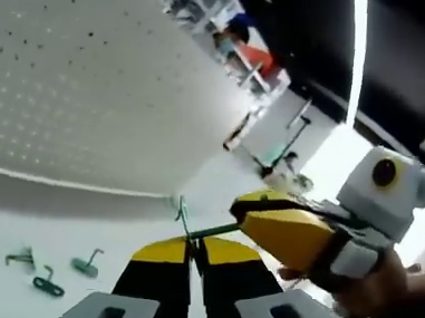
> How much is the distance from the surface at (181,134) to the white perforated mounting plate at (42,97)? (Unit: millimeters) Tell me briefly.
Estimated: 314 mm.
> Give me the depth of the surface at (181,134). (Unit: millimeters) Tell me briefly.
Approximately 529 mm.
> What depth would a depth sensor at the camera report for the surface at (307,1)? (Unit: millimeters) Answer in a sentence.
That's 2456 mm.
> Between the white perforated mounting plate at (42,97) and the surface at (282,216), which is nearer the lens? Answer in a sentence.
The surface at (282,216) is closer to the camera.
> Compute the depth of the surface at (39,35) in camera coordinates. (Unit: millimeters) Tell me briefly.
Estimated at 207 mm.
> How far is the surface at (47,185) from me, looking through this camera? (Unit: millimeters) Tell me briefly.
Depth: 365 mm.
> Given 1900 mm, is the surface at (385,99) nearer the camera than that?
no
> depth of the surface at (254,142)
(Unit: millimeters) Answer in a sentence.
The depth is 5383 mm.
